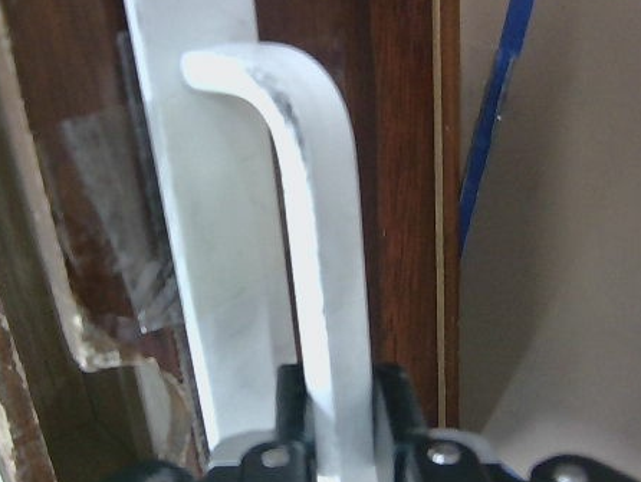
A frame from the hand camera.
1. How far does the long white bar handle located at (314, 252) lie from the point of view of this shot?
12 cm
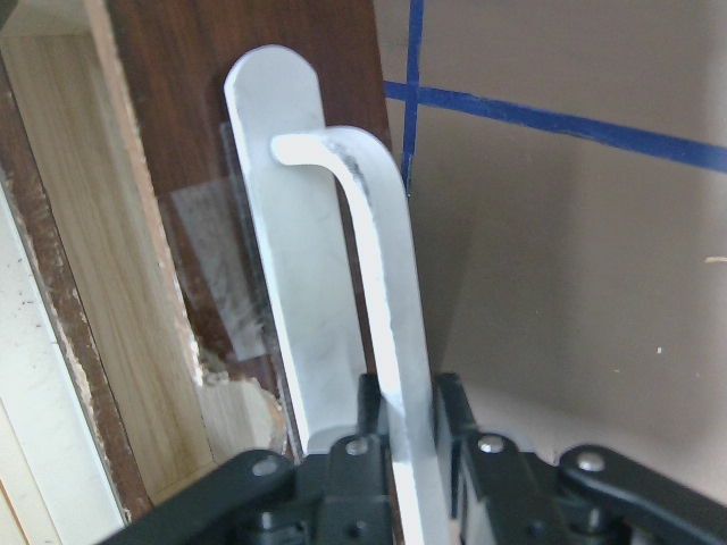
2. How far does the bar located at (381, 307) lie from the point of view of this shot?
13 cm
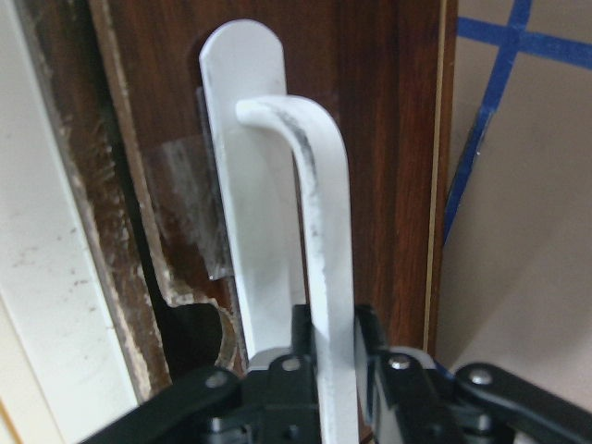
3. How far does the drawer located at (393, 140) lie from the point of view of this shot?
23 cm
